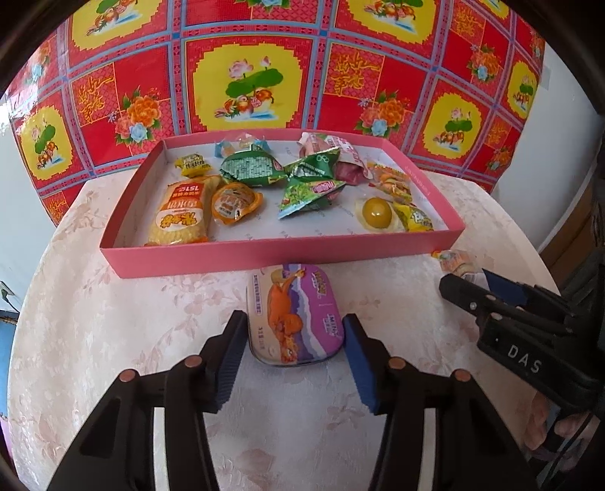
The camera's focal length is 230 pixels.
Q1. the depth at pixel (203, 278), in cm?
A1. It's about 14.3 cm away.

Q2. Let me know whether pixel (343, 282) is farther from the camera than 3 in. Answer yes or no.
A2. yes

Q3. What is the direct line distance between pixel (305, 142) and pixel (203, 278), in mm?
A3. Looks like 175 mm.

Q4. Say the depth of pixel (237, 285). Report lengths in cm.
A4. I'd estimate 14.4 cm.

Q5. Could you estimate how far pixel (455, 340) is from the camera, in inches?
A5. Roughly 5.1 in from the viewpoint.

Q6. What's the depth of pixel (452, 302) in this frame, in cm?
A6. Looks like 13.4 cm.

